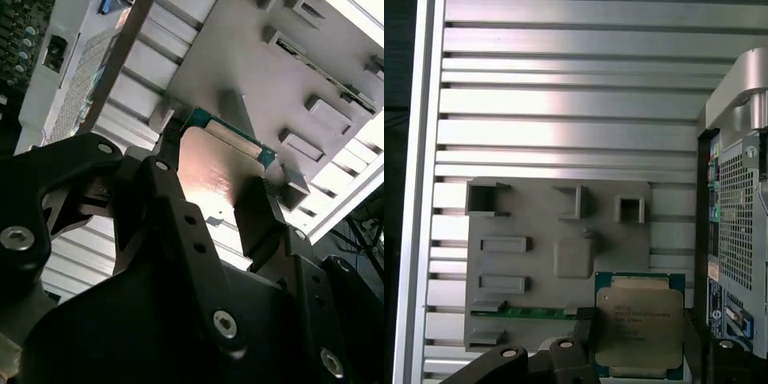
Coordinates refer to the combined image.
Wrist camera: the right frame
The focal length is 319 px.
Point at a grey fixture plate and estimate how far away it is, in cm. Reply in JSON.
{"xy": [558, 256], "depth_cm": 24.1}
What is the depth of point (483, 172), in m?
0.394
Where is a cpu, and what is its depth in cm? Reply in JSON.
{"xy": [638, 324], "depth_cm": 15.2}
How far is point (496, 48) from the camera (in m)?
0.401
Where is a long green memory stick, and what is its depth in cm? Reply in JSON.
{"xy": [534, 313], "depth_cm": 36.1}
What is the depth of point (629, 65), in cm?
39.8
